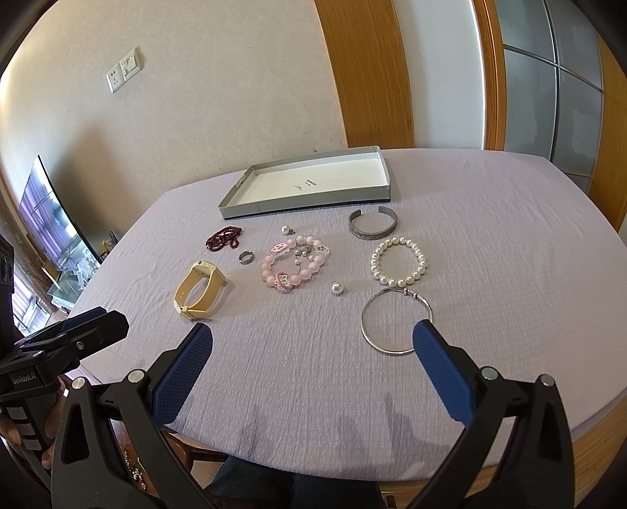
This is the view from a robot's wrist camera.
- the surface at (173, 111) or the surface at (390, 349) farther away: the surface at (173, 111)
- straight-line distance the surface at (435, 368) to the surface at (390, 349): 0.119 m
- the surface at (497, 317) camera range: 0.177 m
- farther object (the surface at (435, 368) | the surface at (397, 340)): the surface at (397, 340)
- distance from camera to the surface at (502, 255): 0.225 m
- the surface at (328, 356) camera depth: 0.202 m
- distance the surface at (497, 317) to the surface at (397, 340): 0.107 m
